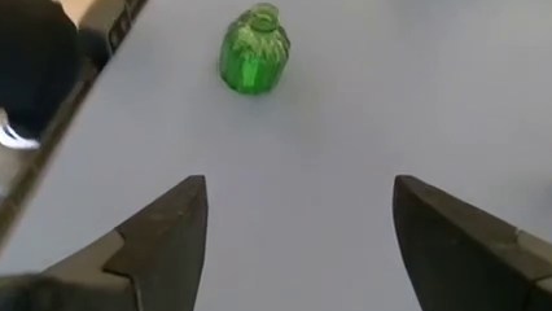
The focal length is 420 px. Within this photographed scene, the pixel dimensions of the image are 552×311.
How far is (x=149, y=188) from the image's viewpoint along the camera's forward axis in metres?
0.35

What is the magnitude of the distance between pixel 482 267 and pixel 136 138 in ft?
1.11

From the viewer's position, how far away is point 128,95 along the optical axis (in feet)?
1.26

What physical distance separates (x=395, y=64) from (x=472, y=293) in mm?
434

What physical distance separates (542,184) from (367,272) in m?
0.23

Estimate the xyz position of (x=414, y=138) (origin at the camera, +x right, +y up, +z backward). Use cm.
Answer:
(14.1, 1.9, -43.8)

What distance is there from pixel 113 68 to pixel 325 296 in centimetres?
28.1

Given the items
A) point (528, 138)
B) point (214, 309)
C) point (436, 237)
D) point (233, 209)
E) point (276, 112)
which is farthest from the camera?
point (528, 138)

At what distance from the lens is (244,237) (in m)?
0.35

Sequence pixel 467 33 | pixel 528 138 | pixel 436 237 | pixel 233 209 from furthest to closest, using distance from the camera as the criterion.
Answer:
pixel 467 33 > pixel 528 138 > pixel 233 209 > pixel 436 237

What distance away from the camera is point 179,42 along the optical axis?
425 millimetres

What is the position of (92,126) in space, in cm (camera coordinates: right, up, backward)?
(-16.2, 2.6, -36.3)

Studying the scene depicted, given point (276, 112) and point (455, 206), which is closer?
point (455, 206)

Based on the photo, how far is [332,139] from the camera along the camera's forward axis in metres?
0.41

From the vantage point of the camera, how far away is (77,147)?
0.35 m

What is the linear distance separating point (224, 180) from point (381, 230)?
14.6cm

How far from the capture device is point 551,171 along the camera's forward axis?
1.503ft

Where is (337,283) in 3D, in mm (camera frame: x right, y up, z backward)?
(50, -104, -354)

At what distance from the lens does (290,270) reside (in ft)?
1.15

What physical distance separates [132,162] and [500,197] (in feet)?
1.16

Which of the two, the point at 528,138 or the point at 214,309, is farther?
the point at 528,138

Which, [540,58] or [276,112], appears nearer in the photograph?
[276,112]

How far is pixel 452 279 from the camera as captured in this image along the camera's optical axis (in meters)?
0.08
